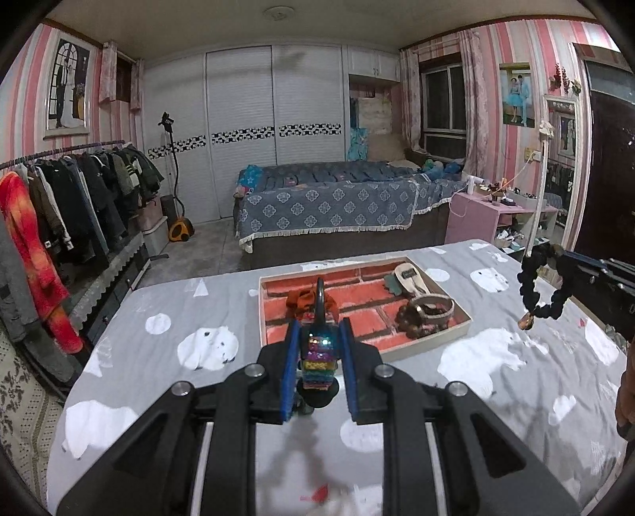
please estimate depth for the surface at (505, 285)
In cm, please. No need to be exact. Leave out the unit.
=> 44
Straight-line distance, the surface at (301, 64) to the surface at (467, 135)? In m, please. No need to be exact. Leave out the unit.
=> 2.39
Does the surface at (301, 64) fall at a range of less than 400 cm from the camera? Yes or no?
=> yes
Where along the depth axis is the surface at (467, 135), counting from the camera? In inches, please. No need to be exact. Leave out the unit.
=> 79
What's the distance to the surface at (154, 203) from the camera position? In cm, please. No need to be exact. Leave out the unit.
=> 233
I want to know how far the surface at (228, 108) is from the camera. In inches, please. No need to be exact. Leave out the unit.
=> 106
